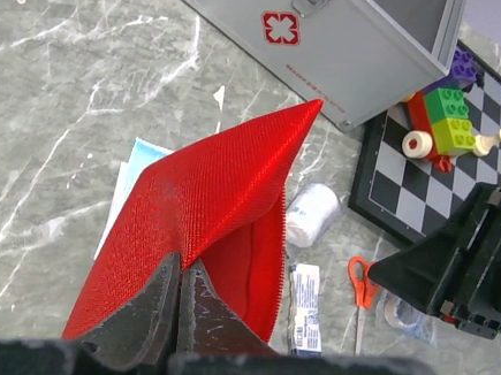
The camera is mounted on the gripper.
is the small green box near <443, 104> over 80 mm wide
no
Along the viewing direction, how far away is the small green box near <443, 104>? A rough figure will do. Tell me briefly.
I'd say 439 mm.
